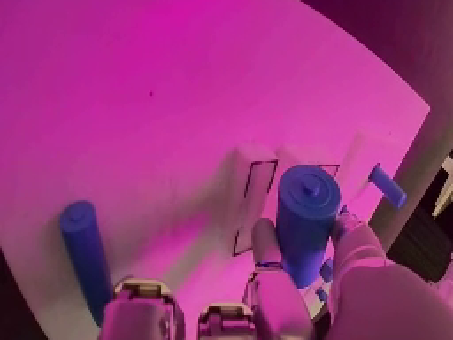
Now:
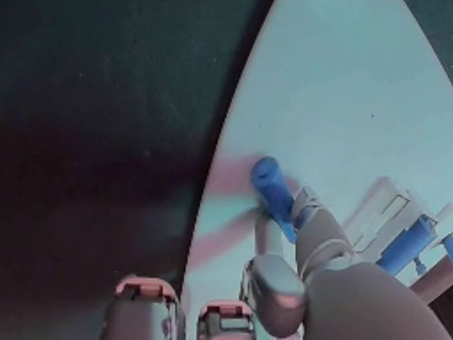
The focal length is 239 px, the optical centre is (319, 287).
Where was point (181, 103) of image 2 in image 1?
out of view
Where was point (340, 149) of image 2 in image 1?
[137, 163]
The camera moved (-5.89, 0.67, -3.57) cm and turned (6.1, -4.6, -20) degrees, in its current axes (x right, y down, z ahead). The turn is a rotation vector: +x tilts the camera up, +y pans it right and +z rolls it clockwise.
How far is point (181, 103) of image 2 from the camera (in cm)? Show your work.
Same point in image 1: out of view, so can't triangulate
Estimated depth ≈ 7.0 cm
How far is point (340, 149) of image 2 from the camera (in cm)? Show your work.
Same point in image 1: (137, 163)
Lens distortion: too large to triangulate
Estimated depth ≈ 11.7 cm
